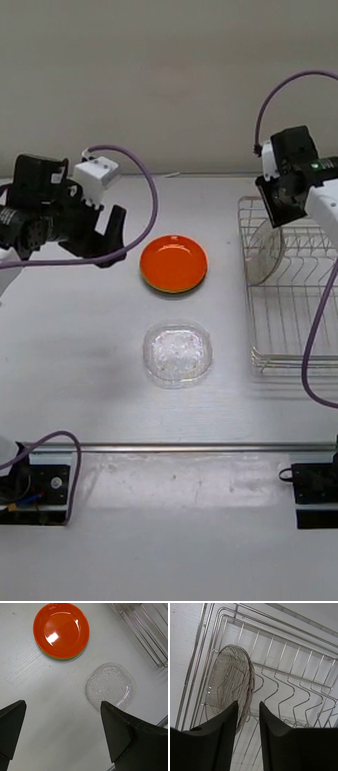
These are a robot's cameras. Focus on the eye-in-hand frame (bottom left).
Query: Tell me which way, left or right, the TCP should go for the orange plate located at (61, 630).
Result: left
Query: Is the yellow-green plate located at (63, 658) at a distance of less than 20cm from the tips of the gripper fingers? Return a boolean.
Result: false
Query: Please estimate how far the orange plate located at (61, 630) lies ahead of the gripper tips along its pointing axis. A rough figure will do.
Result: about 28cm
